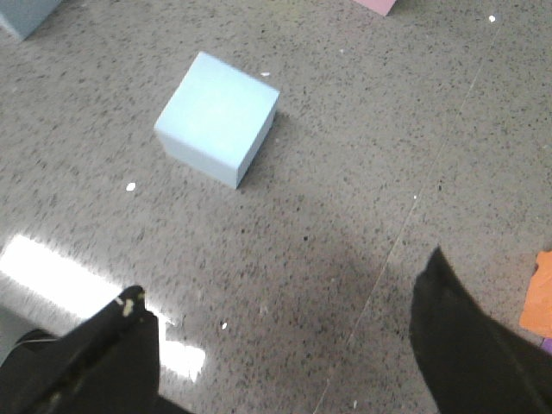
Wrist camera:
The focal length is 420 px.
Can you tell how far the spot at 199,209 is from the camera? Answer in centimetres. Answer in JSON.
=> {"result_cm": 31.2}
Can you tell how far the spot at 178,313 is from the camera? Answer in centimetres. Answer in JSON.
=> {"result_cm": 29.6}
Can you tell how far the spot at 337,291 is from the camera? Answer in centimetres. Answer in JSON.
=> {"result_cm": 31.3}
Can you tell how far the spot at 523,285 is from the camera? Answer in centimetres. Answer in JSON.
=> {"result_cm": 33.2}
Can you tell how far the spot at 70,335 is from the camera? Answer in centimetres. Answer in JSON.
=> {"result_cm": 8.8}
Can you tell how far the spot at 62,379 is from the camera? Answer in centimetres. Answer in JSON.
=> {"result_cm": 7.2}
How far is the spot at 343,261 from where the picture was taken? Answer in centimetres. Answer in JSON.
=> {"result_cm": 31.8}
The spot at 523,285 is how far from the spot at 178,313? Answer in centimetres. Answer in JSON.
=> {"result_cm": 26.3}
